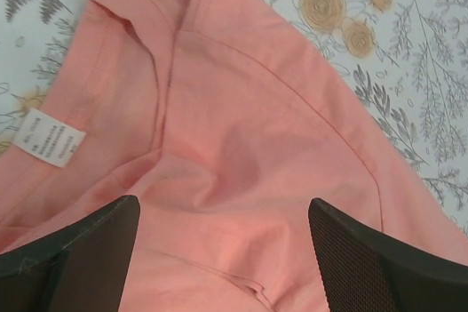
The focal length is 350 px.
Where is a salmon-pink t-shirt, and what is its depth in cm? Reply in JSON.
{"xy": [216, 117], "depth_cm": 24.3}
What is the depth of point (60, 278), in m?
0.081
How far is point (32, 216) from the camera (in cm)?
21.1
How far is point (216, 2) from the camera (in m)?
0.236
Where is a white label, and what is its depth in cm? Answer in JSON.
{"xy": [51, 141], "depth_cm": 21.0}
